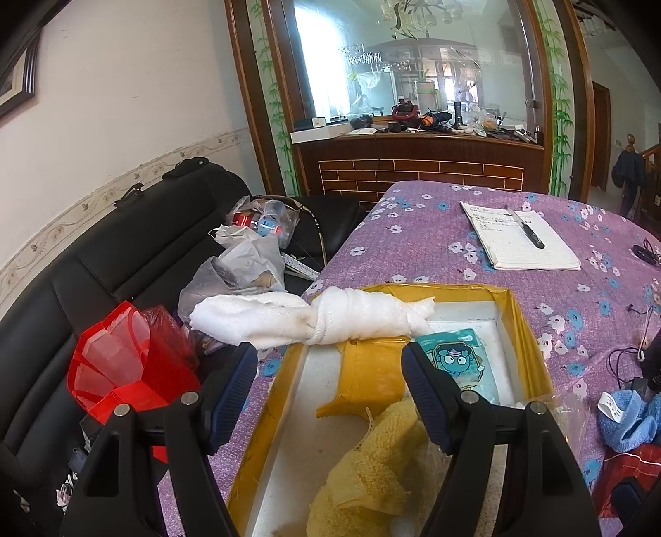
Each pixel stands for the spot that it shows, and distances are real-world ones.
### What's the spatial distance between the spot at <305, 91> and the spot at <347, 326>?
55.2 inches

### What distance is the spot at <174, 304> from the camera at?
27.4 inches

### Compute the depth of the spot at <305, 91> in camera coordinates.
43.5 inches

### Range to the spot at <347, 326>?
7.2 inches

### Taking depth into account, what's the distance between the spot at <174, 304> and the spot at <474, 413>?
32.8 inches

